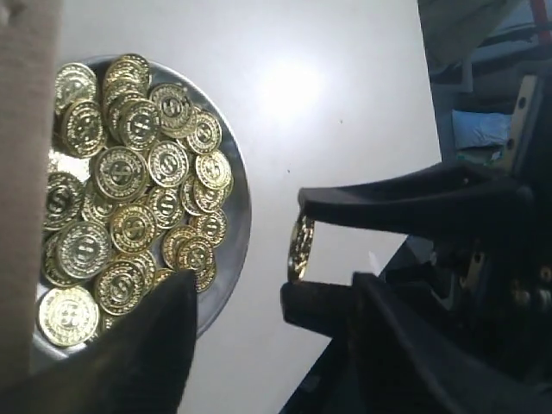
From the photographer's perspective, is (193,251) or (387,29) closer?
(193,251)

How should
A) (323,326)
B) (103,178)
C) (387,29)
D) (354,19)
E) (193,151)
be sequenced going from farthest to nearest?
(387,29), (354,19), (193,151), (103,178), (323,326)

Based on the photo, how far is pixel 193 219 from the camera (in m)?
0.327

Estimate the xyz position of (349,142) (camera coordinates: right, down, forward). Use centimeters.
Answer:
(9.7, -5.9, 54.9)

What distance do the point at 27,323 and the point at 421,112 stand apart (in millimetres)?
759

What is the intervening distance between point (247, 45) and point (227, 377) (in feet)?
0.962

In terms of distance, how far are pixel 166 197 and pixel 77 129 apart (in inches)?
3.14

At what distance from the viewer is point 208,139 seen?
33.4 cm

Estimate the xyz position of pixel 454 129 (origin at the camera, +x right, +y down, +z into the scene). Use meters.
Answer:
(1.339, -0.434, 3.187)

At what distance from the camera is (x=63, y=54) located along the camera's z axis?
259 millimetres

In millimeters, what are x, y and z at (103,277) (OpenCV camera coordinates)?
(-105, 55, 264)

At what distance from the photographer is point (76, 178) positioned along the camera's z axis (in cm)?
25.4

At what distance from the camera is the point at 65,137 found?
245 millimetres

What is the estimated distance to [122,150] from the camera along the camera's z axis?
0.278 m

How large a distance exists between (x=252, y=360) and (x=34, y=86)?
0.305 metres

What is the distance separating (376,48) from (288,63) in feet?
0.801

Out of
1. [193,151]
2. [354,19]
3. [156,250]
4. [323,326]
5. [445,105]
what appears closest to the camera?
[323,326]

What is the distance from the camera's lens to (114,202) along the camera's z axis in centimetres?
27.7

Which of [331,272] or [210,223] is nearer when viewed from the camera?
[210,223]

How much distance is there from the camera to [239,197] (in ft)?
1.180

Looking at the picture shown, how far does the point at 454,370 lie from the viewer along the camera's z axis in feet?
0.238

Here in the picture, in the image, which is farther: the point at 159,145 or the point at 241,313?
the point at 241,313

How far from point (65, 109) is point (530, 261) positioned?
0.240 meters
